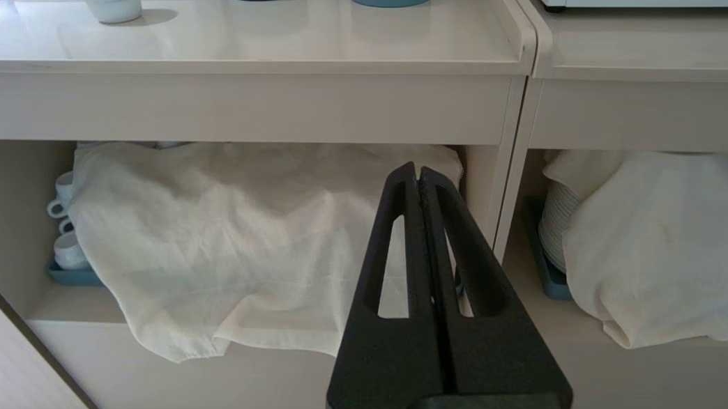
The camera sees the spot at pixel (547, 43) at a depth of 451 mm.
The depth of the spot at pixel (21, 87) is 539 mm.
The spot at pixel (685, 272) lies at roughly 744 mm from the camera.
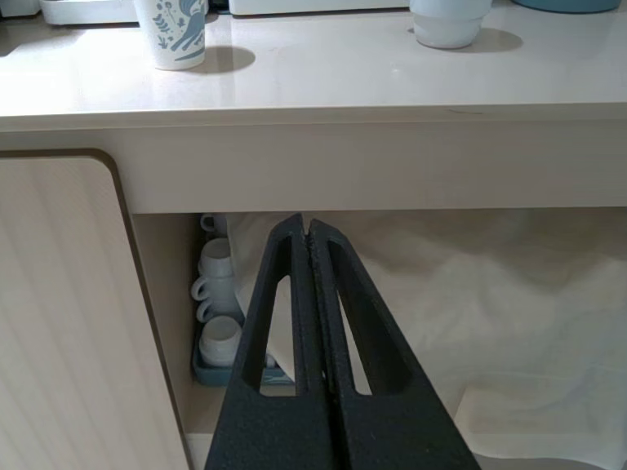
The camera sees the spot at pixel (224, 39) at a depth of 570 mm.
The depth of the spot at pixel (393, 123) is 453 mm.
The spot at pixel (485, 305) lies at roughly 739 mm from the camera.
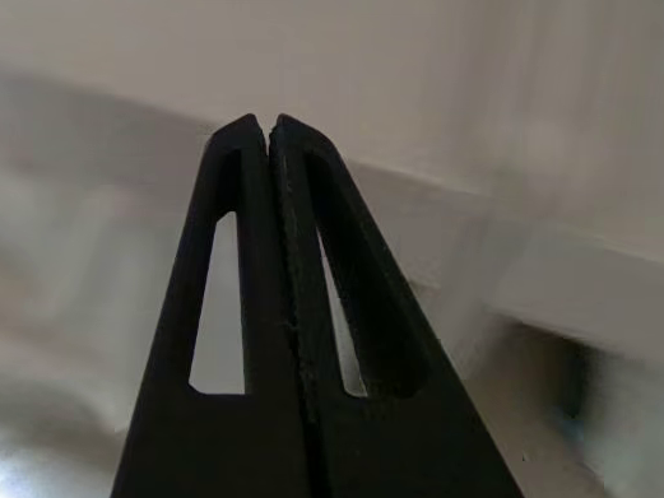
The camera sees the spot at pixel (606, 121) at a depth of 337 mm.
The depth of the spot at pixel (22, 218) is 704 mm.
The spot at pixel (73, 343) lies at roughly 770 mm from the camera.
